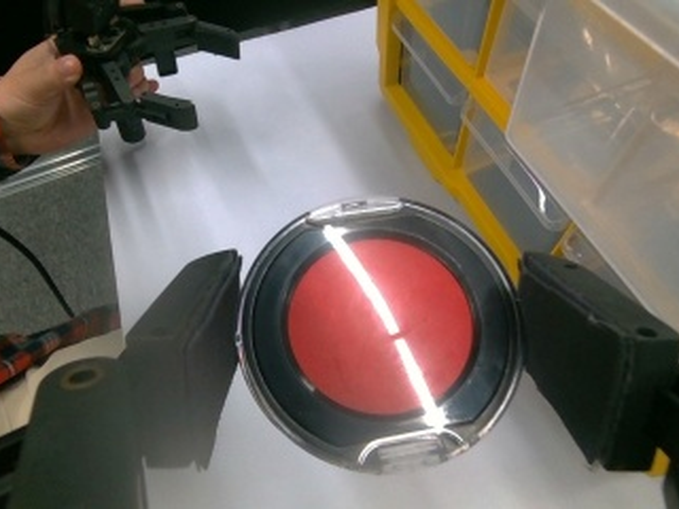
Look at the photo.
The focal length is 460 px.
How wide do my fingers need to spread to hold the round case at pixel [380, 331] (millimetres)? Answer: 58 mm.
